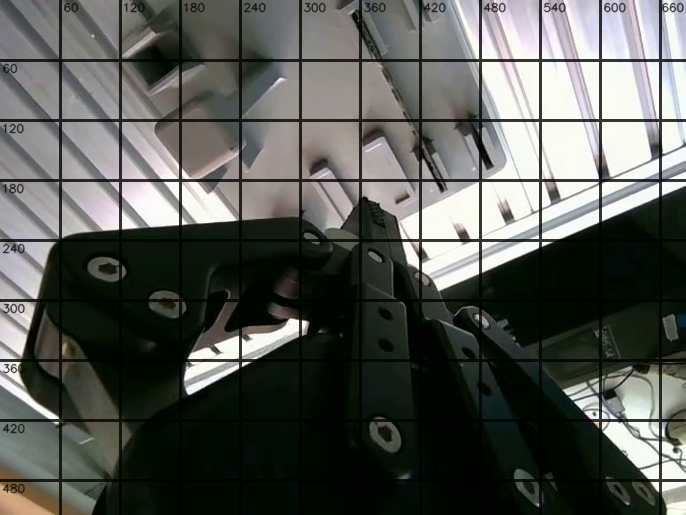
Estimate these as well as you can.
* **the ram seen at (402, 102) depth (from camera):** 0.303 m.
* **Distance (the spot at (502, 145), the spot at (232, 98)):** 0.214 m.
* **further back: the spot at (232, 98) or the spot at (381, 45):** The spot at (381, 45).
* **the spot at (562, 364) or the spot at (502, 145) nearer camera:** The spot at (502, 145).
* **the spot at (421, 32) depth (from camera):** 0.280 m.
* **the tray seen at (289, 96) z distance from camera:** 0.303 m.
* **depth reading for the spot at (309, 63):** 0.292 m.
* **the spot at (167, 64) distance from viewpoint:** 0.281 m.
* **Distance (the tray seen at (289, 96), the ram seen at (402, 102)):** 0.081 m.
